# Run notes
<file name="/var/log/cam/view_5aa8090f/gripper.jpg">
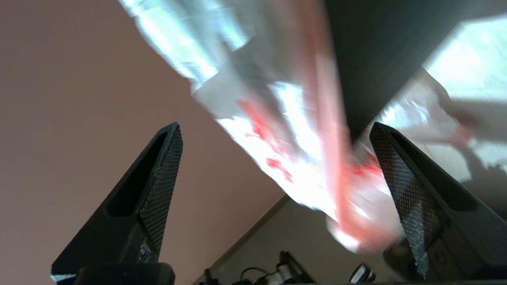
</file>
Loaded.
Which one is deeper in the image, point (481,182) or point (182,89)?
point (182,89)
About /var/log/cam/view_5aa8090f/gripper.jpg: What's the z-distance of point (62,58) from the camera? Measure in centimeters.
66.6 cm
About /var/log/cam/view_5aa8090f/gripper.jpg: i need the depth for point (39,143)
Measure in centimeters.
68.2 cm
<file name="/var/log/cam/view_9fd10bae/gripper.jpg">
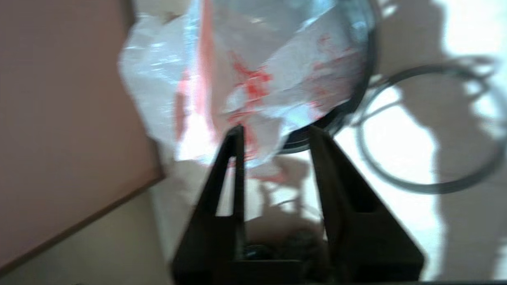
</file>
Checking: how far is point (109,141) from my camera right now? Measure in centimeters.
75.0 cm
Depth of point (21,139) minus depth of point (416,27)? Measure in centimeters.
11.5 cm
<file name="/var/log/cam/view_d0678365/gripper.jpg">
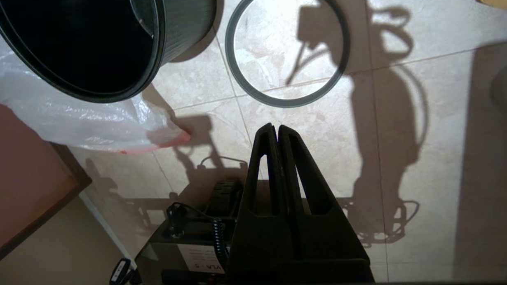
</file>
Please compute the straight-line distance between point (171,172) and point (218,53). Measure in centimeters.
40.3 cm
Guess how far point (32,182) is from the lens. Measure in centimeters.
75.8 cm
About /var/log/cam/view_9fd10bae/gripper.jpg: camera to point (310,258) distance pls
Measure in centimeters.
65.2 cm
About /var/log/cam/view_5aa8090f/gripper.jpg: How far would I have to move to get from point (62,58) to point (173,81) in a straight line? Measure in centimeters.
26.7 cm
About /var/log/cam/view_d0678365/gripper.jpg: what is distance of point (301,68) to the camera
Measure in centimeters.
57.2 cm
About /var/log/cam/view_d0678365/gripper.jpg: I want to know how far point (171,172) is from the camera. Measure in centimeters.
81.6 cm
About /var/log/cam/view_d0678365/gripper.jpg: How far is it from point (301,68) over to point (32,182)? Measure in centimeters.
80.1 cm
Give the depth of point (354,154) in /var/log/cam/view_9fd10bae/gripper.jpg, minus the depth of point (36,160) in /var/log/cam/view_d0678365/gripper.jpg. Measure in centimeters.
-17.9 cm
